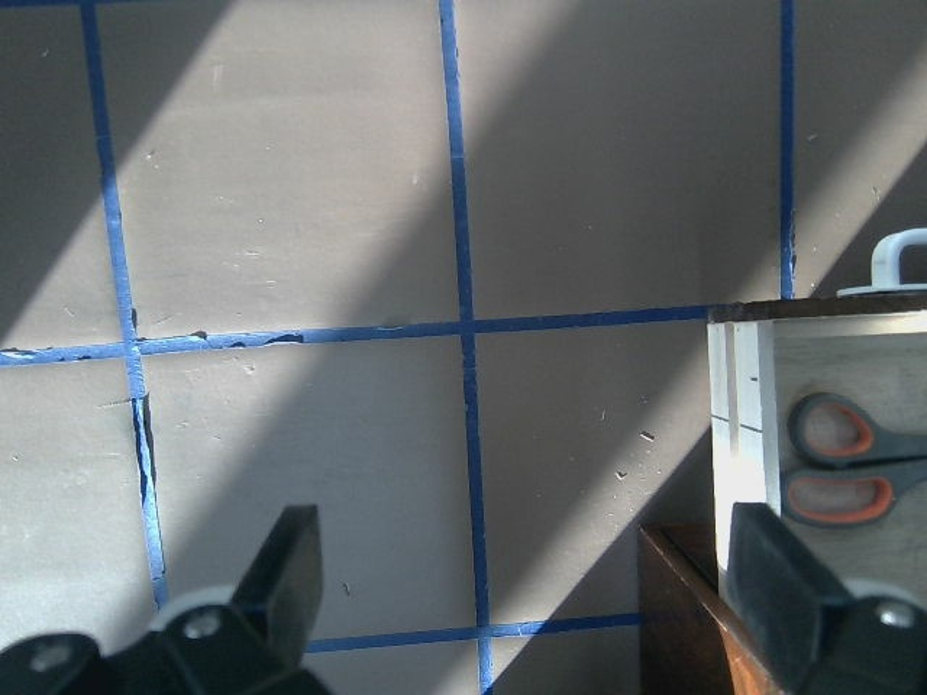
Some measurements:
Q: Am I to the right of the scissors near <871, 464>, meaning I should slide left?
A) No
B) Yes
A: A
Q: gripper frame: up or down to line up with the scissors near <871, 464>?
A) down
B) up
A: A
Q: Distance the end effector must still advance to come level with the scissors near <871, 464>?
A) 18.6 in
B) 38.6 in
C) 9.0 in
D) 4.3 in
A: C
